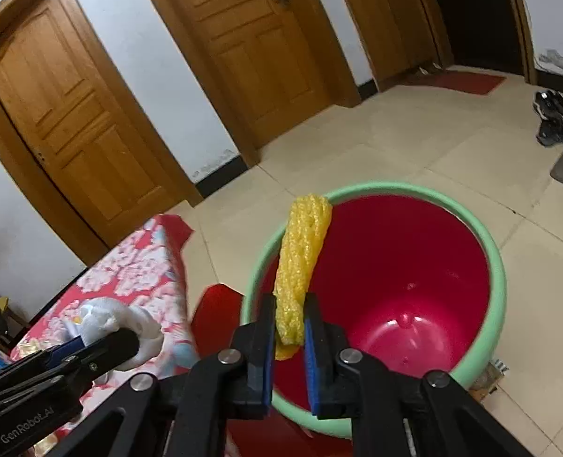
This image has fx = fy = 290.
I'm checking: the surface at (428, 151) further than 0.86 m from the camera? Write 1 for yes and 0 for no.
1
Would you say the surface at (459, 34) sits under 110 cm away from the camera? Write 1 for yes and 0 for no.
0
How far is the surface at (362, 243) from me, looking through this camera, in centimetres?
About 35 cm.
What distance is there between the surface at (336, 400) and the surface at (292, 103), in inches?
Roughly 85 in in a straight line.
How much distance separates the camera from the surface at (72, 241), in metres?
Looks like 1.60 m.
